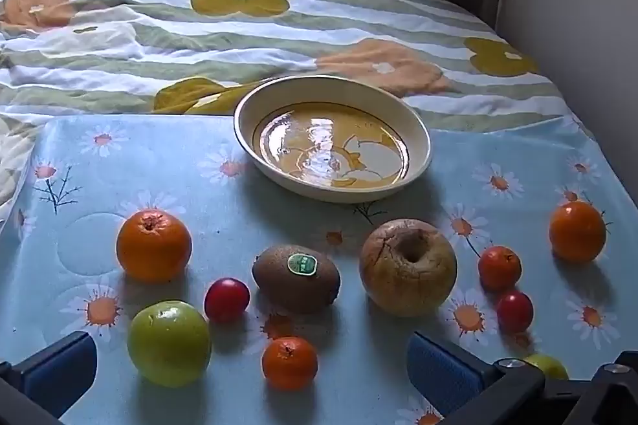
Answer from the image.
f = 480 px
Query: Is the breadth of the green apple at pixel [170, 345] smaller than 80 mm? Write 1 for yes and 0 for no.
Result: 1
Query: Edge to edge, how wide is the small orange at pixel [153, 246]?
Result: The true width of the small orange at pixel [153, 246] is 56 mm.
Query: Measure the small orange at pixel [153, 246] to the green apple at pixel [170, 345], straight line.
Result: Going straight from the small orange at pixel [153, 246] to the green apple at pixel [170, 345] covers 86 mm.
